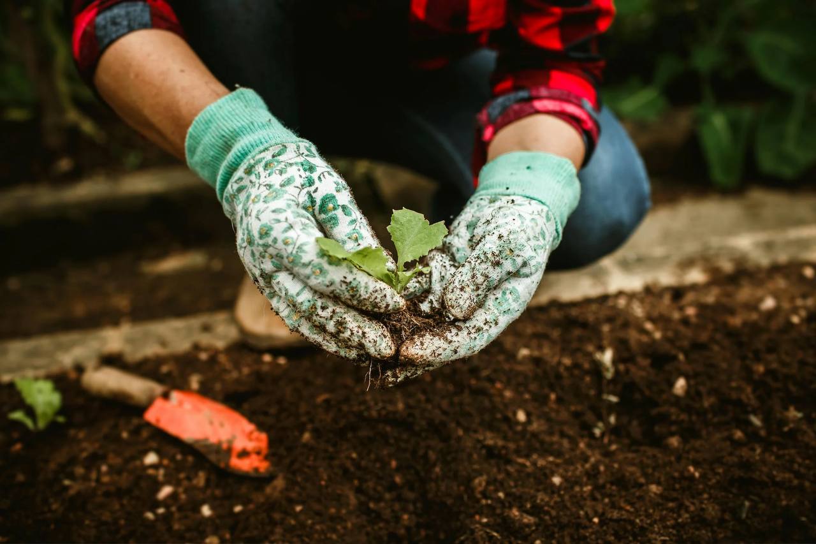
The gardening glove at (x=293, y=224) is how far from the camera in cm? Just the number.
60.7

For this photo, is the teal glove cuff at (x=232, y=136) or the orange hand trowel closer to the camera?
teal glove cuff

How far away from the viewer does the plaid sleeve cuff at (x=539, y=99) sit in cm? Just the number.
76.7

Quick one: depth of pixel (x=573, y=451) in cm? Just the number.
75.7

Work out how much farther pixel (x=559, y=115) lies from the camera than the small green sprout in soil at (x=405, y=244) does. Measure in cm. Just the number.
10.3

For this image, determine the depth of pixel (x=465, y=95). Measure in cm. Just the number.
94.4

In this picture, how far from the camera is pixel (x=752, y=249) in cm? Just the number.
101.8

